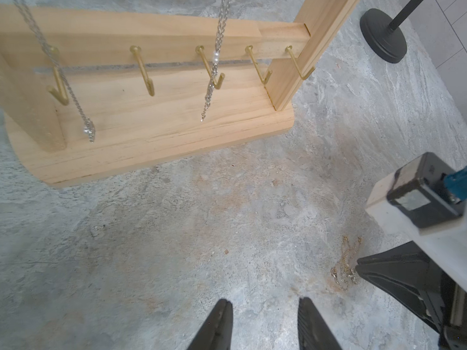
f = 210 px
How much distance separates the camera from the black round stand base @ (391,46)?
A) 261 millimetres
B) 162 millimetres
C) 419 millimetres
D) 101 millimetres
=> C)
